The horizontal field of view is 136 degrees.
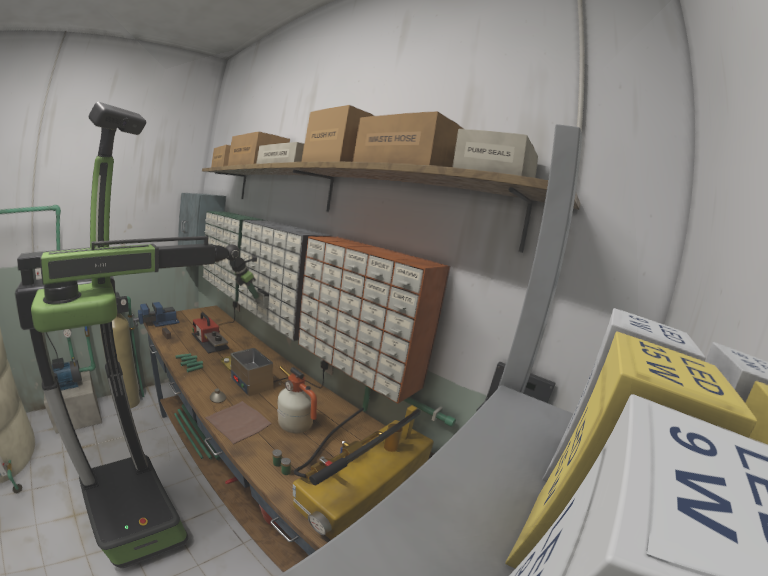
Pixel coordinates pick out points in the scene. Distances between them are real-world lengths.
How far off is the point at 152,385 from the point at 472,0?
11.417 ft

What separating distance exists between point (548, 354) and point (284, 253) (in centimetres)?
110.3

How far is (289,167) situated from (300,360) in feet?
3.225

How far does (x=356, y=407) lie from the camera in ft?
4.619

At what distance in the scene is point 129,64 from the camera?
1.447 metres

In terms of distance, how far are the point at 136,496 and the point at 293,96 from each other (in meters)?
2.288

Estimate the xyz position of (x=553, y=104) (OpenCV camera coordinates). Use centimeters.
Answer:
(51.0, -55.2, 77.2)

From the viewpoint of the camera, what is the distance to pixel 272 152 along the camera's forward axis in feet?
4.121

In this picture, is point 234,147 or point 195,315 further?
point 195,315

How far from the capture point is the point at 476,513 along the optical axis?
5.53 inches

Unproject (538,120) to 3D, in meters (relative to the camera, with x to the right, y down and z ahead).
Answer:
(0.468, -0.507, 0.811)

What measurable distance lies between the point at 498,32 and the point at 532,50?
0.152m

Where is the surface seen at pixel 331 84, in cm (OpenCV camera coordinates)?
(-25.1, -97.1, 132.0)

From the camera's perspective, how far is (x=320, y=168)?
1.054 m

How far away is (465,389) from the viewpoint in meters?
1.065

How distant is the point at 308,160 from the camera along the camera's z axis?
1113mm

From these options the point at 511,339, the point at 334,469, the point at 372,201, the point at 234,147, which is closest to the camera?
the point at 334,469

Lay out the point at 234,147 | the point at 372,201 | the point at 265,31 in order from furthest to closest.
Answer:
1. the point at 265,31
2. the point at 234,147
3. the point at 372,201

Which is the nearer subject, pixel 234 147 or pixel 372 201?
pixel 372 201

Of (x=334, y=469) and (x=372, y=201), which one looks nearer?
(x=334, y=469)

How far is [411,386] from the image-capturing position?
3.578 feet

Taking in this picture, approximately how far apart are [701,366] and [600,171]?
86.8cm

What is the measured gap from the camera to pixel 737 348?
0.776 ft
